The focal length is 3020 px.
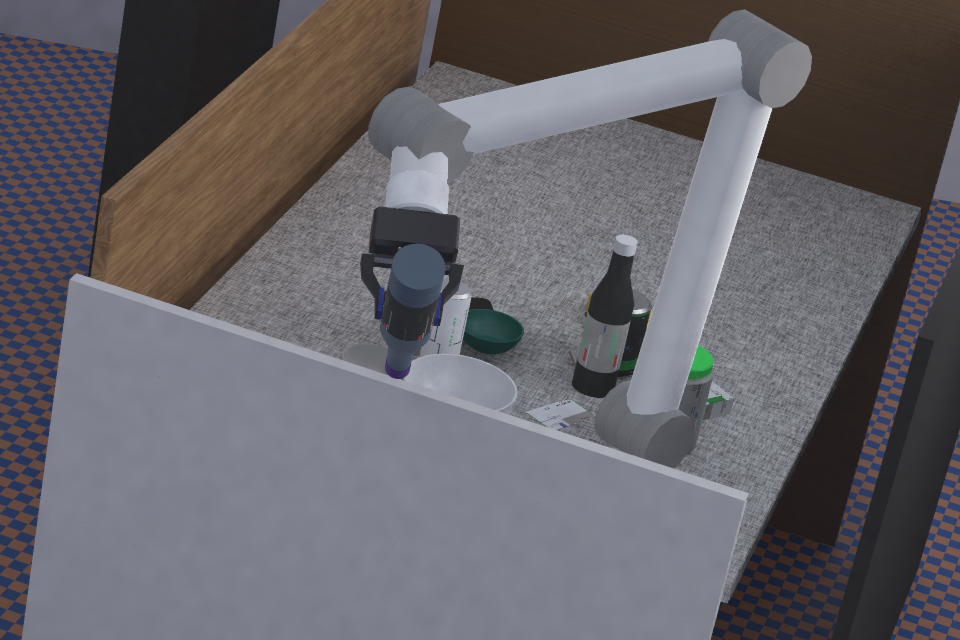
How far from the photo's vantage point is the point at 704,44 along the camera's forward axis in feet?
11.961

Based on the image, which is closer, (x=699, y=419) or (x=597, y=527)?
(x=597, y=527)

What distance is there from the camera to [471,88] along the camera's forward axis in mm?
5000

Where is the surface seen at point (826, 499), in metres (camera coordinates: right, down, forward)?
(0.594, 0.307, 5.179)

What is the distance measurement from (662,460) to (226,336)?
0.597 m

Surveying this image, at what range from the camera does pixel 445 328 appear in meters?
4.076

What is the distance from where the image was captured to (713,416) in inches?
163.99

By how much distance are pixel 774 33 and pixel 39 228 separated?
7.854 ft

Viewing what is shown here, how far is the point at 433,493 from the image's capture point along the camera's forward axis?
365.5cm

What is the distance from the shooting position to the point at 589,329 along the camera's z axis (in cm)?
412.2

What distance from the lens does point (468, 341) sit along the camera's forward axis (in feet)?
13.746

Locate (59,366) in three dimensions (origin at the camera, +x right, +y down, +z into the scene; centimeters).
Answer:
(-52.2, 5.8, 375.3)

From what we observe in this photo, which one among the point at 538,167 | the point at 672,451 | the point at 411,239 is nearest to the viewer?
the point at 411,239

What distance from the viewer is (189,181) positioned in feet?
13.482

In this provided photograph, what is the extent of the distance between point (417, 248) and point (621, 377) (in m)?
0.883

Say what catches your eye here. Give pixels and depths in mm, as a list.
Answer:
- bowl (492, 331): 4252 mm
- bottle (607, 324): 4103 mm

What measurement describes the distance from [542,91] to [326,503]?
0.573 meters
